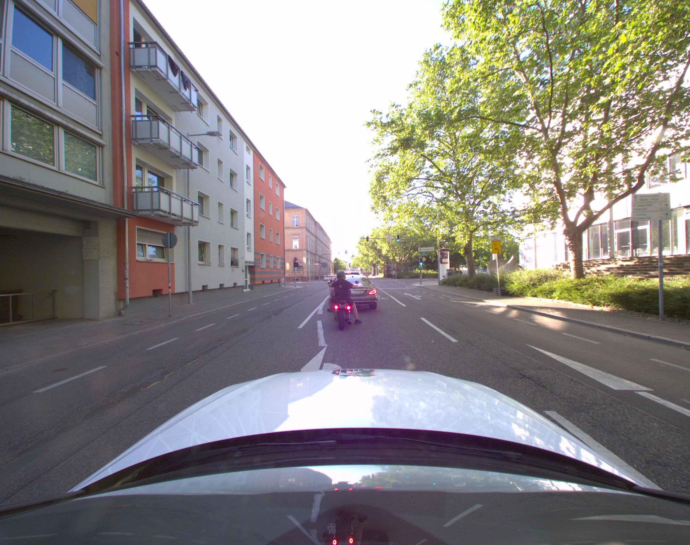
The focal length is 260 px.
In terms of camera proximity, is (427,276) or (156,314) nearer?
(156,314)

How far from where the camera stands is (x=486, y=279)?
17.0 meters

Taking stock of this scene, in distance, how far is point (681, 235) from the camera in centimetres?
1785

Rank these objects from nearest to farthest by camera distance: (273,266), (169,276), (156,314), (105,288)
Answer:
1. (105,288)
2. (156,314)
3. (169,276)
4. (273,266)

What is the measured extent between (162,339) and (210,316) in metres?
3.69

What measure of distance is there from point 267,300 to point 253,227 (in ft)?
29.4

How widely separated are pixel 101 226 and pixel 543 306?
654 inches

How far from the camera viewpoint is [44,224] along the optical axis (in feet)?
25.4

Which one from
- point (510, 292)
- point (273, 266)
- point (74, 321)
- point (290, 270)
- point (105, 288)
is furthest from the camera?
point (290, 270)

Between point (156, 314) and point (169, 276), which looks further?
point (169, 276)

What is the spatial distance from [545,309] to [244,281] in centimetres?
1864

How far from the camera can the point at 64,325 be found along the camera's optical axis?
7.83 metres

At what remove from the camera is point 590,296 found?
31.7 feet

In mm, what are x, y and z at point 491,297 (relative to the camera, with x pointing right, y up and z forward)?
(7873, -1435, 14348)

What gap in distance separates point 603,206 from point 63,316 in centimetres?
2071

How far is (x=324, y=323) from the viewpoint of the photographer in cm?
752

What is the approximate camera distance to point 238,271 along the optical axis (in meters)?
19.0

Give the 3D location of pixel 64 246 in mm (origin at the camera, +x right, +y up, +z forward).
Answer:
(-10025, 866, 9079)

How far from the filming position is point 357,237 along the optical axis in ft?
248

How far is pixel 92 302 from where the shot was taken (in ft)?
29.2

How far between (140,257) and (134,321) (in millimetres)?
3401

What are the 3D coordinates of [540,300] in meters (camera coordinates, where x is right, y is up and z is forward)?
(8.74, -1.32, 11.86)

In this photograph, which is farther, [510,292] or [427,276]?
[427,276]
